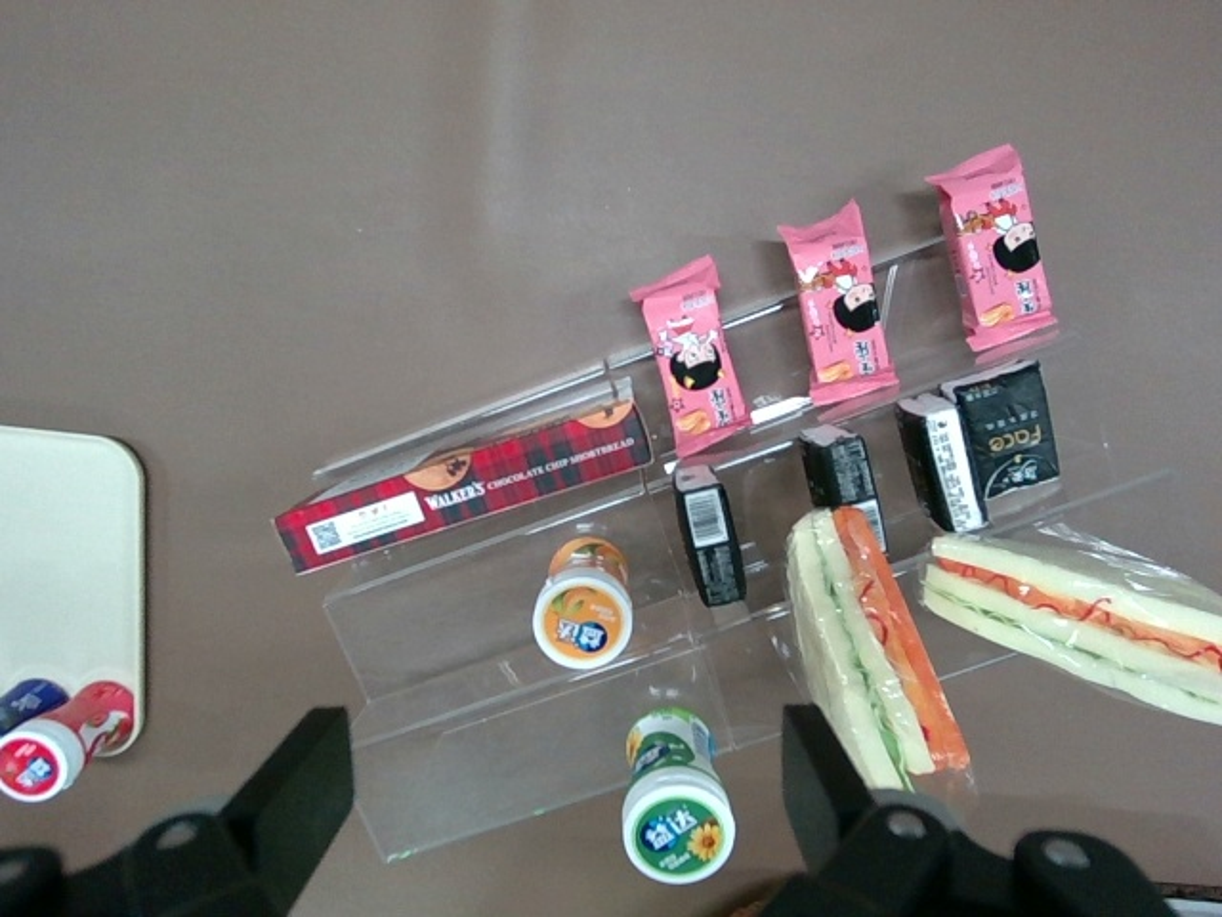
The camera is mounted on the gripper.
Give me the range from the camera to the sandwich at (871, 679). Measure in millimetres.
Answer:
Around 355 millimetres.
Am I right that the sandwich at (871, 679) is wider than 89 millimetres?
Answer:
nope
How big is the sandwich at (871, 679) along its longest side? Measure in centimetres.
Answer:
Roughly 13.8 centimetres.
